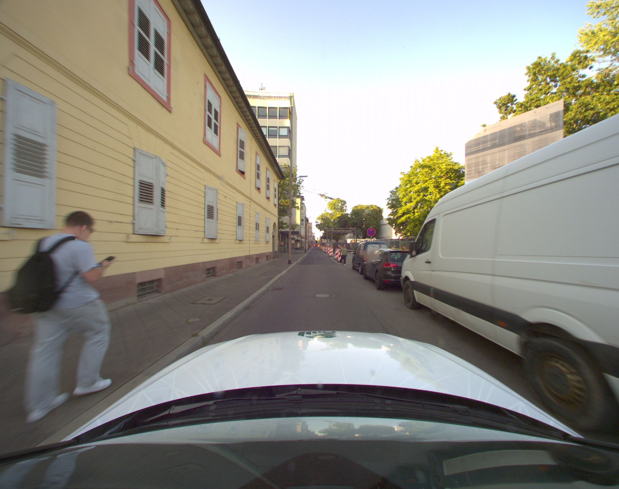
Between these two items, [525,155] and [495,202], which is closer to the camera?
[525,155]

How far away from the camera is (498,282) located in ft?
9.05

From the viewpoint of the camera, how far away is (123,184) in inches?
204

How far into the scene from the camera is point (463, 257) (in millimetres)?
3493

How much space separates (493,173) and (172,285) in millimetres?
7910

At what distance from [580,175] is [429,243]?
2.59 metres

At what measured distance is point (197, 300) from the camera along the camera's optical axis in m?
5.96

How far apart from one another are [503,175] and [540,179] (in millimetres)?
596

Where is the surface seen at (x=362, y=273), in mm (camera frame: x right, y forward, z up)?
(2648, 12601, -1657)

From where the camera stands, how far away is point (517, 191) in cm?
265

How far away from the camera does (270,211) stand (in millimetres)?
21188

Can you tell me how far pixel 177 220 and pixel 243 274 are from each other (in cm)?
466

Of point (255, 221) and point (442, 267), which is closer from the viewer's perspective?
point (442, 267)

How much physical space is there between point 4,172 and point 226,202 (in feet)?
25.9

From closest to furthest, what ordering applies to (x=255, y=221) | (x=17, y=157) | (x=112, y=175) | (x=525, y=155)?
(x=525, y=155)
(x=17, y=157)
(x=112, y=175)
(x=255, y=221)

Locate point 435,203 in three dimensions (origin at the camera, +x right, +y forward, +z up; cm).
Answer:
(244, 465, 78)

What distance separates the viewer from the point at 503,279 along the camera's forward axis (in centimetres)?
270

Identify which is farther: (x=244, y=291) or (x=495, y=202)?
(x=244, y=291)

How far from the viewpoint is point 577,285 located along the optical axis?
1.92 meters

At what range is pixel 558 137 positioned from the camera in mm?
2326

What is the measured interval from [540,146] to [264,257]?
17740 millimetres

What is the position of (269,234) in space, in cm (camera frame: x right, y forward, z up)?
(-384, 2008, 72)

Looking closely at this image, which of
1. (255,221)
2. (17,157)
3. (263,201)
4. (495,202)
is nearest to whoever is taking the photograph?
(495,202)
